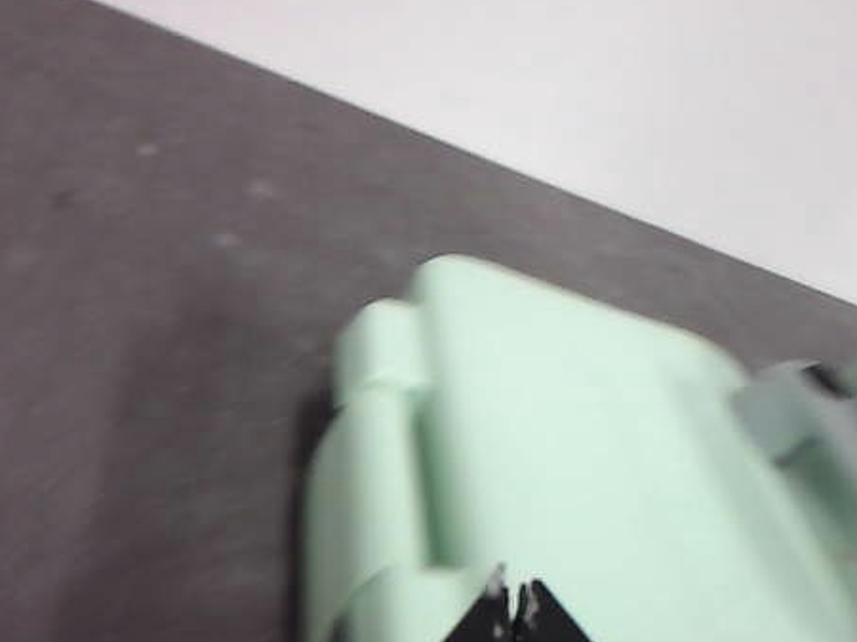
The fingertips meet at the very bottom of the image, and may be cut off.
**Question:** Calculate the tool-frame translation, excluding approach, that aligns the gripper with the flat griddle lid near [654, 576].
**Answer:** right by 39 millimeters / down by 65 millimeters

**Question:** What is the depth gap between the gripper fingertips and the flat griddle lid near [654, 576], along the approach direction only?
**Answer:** 113 millimeters

